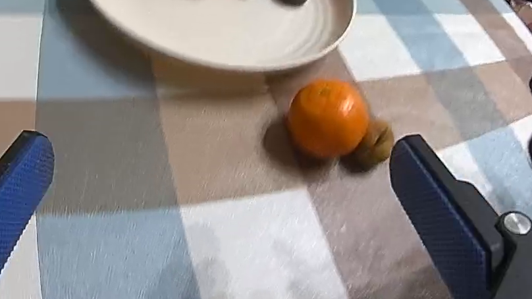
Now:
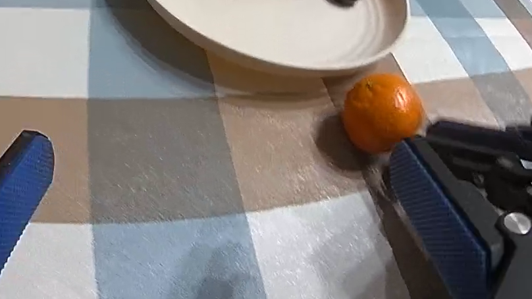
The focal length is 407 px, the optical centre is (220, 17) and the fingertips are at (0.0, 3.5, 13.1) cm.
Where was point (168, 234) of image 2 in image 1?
[106, 225]
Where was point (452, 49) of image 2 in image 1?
[405, 46]
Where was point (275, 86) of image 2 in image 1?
[217, 85]
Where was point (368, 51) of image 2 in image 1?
[313, 49]
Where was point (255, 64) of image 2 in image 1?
[197, 65]
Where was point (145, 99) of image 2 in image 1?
[89, 99]
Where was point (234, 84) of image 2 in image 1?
[176, 84]
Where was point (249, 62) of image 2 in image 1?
[192, 62]
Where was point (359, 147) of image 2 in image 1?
[301, 145]
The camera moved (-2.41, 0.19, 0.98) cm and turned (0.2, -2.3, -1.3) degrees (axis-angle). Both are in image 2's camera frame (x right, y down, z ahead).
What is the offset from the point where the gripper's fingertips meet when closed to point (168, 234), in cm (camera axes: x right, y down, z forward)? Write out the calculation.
Same point in image 1: (106, 225)
Lens distortion: too large to triangulate
Estimated depth ≈ 14.8 cm
Right of the camera ≈ -2.1 cm
Down from the camera ≈ 8.9 cm
From the fingertips = (right, down, depth) − fingertips = (-2.1, 8.9, 14.8) − (0.0, 3.5, 13.1) = (-2.1, 5.4, 1.7) cm
Is that point where the fingertips would close? no
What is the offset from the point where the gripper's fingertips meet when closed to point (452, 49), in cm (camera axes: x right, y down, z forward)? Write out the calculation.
Same point in image 1: (405, 46)
Lens distortion: too large to triangulate
Estimated depth ≈ 28.5 cm
Right of the camera ≈ 18.4 cm
Down from the camera ≈ 2.5 cm
From the fingertips = (right, down, depth) − fingertips = (18.4, 2.5, 28.5) − (0.0, 3.5, 13.1) = (18.4, -1.0, 15.4) cm
Is that point where the fingertips would close? no
